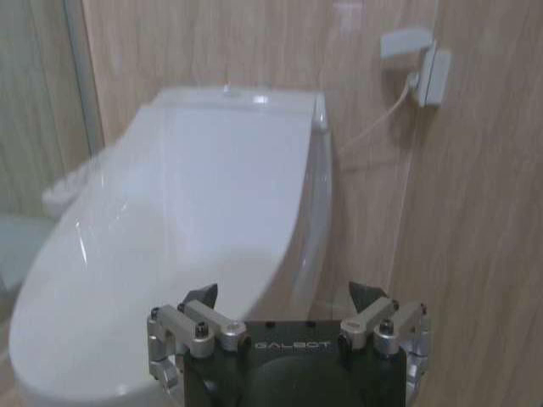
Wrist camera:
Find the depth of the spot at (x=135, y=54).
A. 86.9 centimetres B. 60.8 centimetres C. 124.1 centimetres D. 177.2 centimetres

A.

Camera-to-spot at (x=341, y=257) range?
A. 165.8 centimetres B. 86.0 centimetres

B.

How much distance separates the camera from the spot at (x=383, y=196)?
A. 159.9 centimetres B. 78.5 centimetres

B.

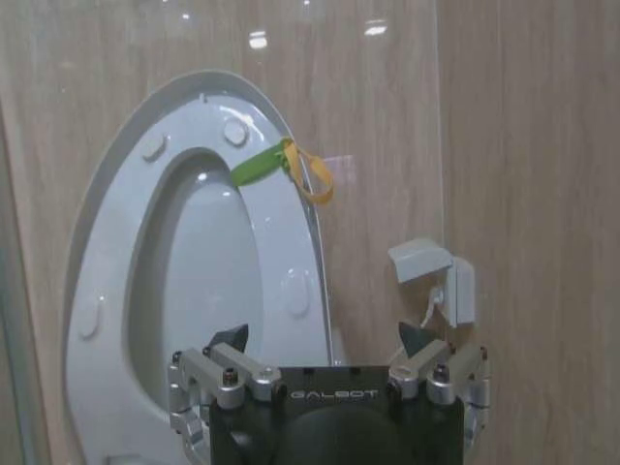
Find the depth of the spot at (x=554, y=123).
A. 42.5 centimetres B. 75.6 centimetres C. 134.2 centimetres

A.

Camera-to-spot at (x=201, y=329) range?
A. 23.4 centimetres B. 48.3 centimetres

B.

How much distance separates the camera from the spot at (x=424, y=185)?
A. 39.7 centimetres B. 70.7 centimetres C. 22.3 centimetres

B.

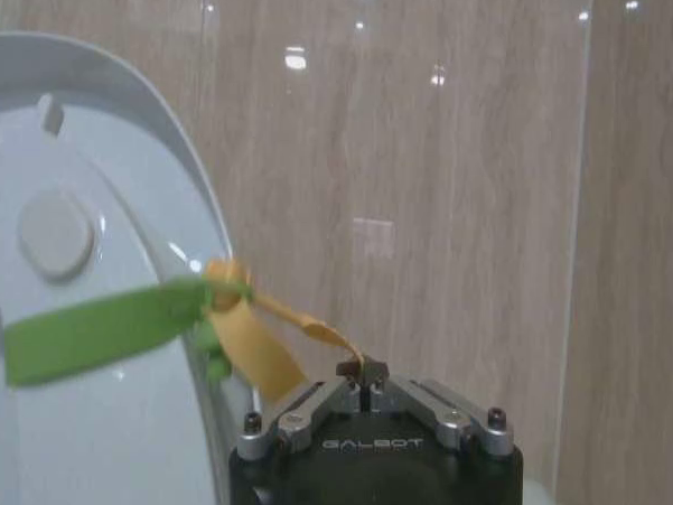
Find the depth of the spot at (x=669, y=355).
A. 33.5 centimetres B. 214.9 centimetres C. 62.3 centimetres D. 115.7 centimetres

A.

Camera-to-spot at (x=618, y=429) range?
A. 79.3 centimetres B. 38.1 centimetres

B.

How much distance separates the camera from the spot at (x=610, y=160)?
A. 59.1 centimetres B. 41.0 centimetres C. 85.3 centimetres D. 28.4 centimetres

B.

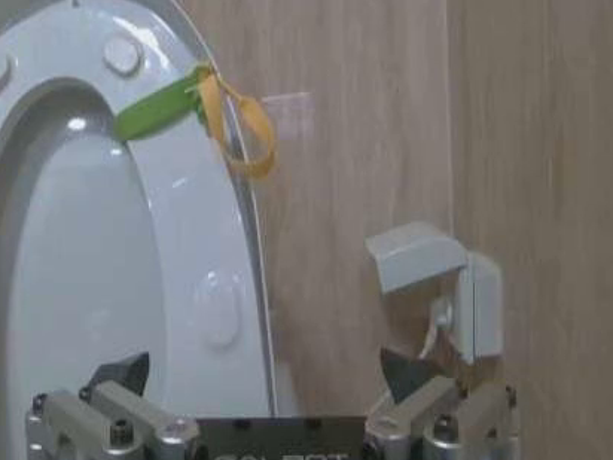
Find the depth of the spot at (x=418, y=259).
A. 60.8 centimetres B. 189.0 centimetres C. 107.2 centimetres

A.

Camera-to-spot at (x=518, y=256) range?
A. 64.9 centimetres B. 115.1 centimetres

A.

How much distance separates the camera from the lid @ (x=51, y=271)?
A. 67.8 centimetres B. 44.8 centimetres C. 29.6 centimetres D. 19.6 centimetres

B.

